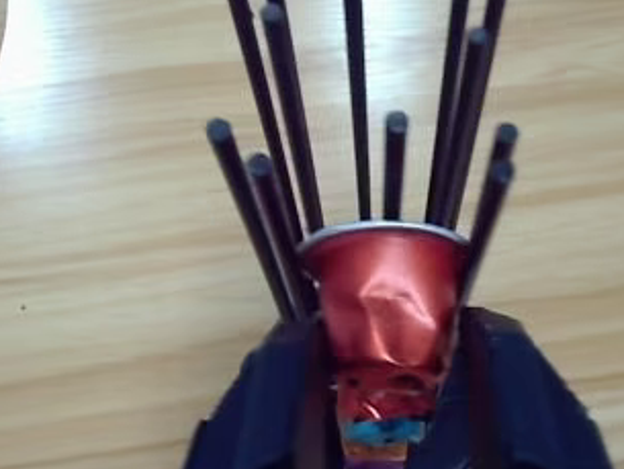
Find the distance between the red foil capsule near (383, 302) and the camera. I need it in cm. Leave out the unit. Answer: 11.9
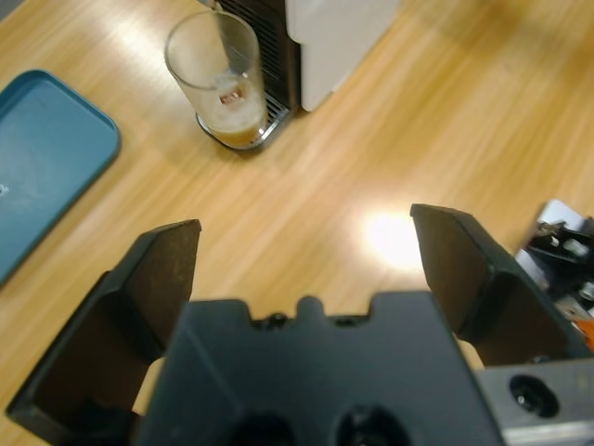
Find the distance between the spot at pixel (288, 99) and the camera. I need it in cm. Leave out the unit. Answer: 28.6
